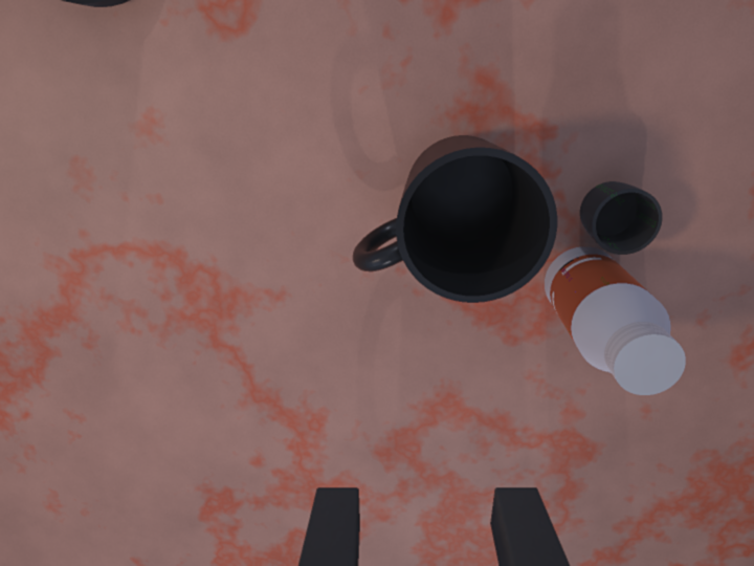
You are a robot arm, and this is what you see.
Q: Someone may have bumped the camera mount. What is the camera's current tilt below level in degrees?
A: 69 degrees
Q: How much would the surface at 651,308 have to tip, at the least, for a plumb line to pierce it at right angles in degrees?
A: 66 degrees
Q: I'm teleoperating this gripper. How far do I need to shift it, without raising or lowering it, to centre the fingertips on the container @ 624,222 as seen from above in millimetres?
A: 112 mm
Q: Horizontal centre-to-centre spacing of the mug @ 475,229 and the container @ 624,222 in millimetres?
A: 87 mm
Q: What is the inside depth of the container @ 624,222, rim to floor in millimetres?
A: 26 mm
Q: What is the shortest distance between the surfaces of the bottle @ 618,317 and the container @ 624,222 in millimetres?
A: 5 mm
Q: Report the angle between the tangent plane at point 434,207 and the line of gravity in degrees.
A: 90 degrees
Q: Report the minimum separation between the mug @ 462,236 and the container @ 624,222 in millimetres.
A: 36 mm
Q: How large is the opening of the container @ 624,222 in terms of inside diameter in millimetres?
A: 32 mm
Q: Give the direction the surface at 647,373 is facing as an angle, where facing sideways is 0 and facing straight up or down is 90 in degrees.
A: 90 degrees
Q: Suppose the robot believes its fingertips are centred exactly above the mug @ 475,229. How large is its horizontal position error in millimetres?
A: 39 mm
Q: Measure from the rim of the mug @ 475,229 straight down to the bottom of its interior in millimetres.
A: 76 mm
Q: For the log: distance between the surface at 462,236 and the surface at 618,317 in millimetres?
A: 102 mm
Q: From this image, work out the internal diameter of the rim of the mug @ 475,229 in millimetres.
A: 64 mm
